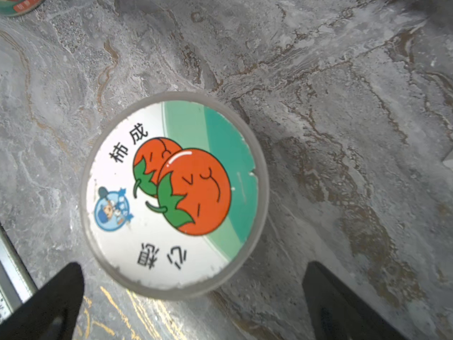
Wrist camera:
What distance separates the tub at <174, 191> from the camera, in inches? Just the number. 4.0
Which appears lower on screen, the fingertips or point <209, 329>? point <209, 329>
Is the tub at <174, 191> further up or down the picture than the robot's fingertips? up
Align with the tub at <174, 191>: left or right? left
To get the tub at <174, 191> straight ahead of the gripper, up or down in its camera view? up
